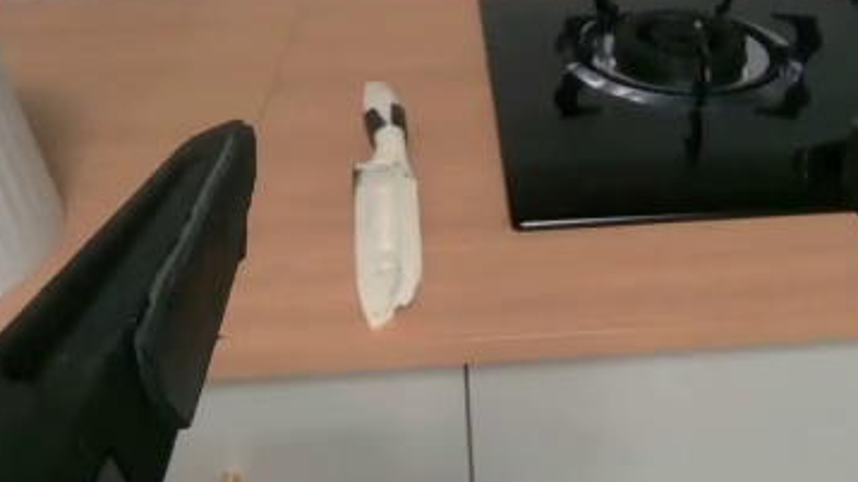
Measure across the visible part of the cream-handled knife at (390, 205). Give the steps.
Physical size ≈ 4.0 cm
Endpoints: (355, 205), (418, 205)
Size in the image = 418 - 355 = 63 px
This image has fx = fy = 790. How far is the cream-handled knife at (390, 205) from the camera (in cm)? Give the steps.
Distance from the camera = focal length × physical size / size in the image = 790 × 4.0 / 63 = 50.2 cm
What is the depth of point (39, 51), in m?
0.75
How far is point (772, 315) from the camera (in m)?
0.46
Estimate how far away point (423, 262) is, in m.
0.48
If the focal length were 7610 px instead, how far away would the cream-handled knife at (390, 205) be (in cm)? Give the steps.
Distance from the camera = focal length × physical size / size in the image = 7610 × 4.0 / 63 = 483.2 cm
